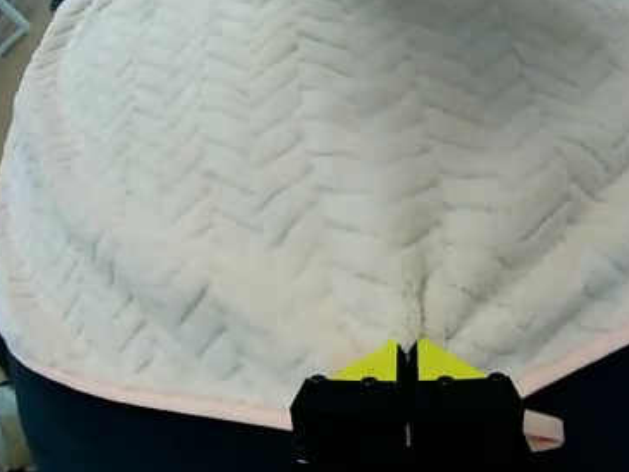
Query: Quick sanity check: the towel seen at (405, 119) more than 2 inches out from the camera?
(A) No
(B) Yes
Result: B
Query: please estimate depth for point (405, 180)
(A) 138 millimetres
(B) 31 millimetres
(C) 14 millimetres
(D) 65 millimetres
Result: A
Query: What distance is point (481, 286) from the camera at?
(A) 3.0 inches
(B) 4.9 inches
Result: B
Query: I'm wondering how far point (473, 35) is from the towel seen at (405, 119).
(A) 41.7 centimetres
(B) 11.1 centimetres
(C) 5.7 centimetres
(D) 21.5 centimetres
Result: C
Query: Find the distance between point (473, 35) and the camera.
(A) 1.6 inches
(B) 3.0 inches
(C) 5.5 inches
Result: C
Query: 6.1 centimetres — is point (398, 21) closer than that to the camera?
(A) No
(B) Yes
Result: A
